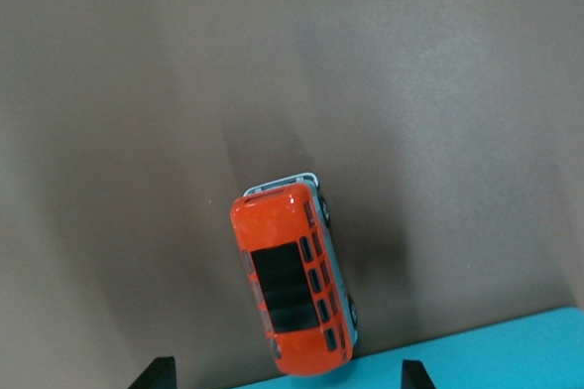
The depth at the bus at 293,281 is 20.8 cm.
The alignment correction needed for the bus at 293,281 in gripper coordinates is 0.2 cm left and 2.7 cm up.
